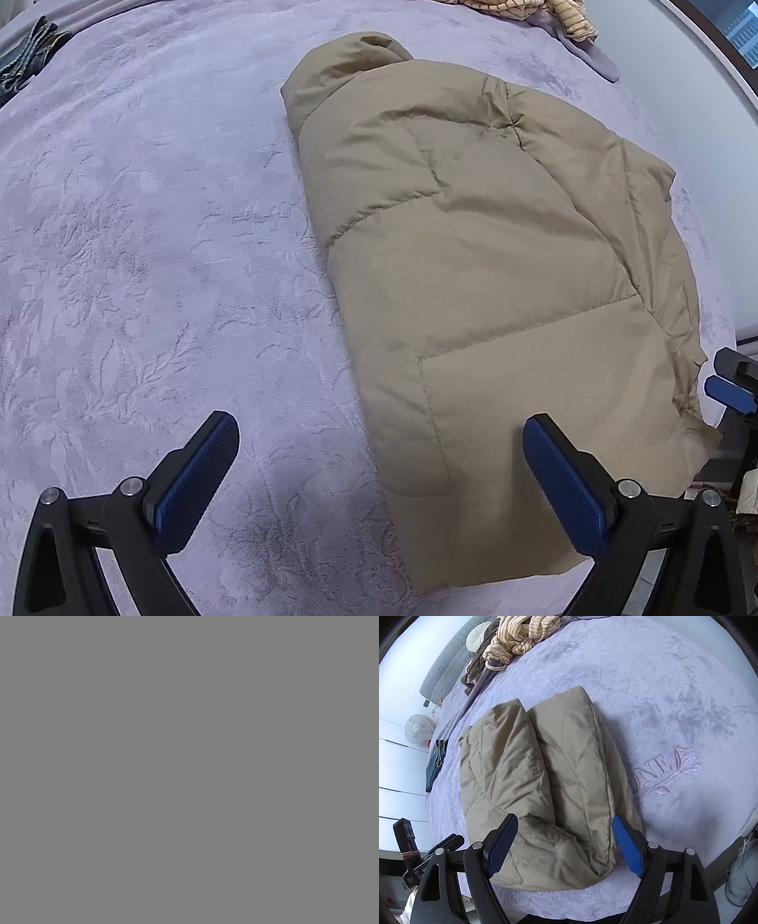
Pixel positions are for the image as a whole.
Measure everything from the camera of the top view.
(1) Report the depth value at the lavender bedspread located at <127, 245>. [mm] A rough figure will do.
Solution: 219 mm
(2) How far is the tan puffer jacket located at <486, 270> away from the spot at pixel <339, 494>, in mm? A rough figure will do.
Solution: 171 mm
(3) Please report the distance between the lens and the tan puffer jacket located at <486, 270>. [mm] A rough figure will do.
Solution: 151 mm
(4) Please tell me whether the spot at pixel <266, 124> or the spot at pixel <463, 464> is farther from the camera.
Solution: the spot at pixel <266, 124>
